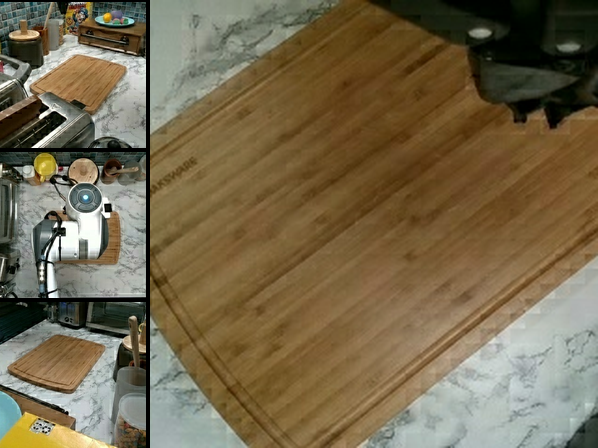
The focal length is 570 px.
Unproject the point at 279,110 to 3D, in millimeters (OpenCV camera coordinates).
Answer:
(-76, -92, 481)

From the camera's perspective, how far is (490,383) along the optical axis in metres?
0.44

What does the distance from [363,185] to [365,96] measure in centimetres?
7.5

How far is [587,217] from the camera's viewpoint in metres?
0.43

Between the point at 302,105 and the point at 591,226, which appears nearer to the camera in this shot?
the point at 591,226

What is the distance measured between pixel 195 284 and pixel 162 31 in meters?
0.23

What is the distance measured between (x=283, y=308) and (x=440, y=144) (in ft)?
0.58

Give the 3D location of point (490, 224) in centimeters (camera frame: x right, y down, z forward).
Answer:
(9.1, 0.1, 44.3)

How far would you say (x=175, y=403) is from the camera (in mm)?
464

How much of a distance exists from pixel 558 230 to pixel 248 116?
26.6 centimetres

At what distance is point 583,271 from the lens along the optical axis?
0.45m

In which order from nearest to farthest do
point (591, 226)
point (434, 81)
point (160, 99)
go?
1. point (591, 226)
2. point (434, 81)
3. point (160, 99)

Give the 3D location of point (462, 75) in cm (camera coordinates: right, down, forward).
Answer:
(7.3, -12.2, 46.7)

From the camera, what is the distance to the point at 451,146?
45.8 cm

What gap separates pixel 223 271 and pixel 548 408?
0.27 m

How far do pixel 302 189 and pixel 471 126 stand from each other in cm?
14.5

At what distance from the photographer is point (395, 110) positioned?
0.47 m

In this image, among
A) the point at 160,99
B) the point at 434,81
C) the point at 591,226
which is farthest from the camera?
the point at 160,99

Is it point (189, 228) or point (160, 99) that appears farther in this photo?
point (160, 99)

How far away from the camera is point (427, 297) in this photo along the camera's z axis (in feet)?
1.45

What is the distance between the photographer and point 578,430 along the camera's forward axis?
1.434 ft

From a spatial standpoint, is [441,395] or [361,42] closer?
[441,395]

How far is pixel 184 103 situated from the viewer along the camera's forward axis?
20.04 inches
